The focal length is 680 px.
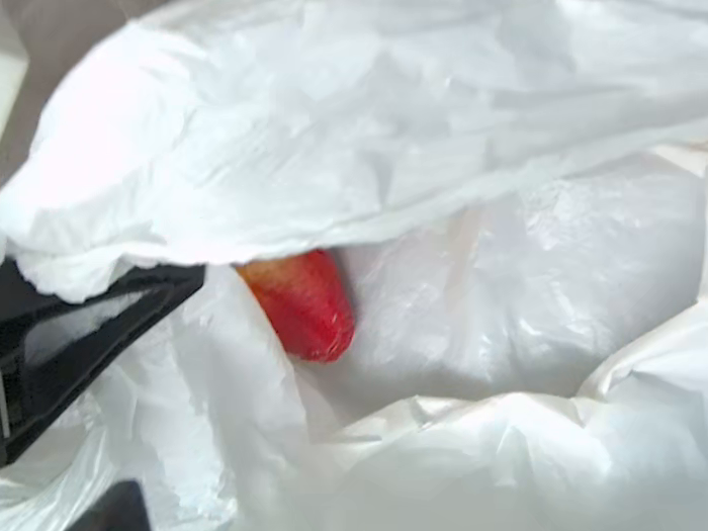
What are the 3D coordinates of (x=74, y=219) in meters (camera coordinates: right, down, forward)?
(-0.056, -0.010, 0.149)

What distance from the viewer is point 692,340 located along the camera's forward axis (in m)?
0.30

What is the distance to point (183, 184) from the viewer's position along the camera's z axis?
0.420ft

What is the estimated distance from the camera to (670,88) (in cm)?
11.5

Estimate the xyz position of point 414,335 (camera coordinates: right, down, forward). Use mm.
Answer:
(34, 32, 373)

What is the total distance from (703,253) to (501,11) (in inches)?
9.39

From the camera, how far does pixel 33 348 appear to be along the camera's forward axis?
0.24 metres

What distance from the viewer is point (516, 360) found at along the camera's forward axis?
1.146 ft

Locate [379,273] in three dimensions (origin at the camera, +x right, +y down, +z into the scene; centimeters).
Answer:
(1.6, 0.2, 38.3)

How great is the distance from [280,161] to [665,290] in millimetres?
256

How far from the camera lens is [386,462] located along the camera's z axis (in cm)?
34.8

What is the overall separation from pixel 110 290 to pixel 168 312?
1.05 inches

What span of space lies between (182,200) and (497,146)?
5.8 centimetres

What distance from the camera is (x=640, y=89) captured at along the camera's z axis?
11.6cm

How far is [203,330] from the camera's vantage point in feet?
0.94

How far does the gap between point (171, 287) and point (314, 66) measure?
0.520 feet

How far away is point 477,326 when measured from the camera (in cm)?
35.8
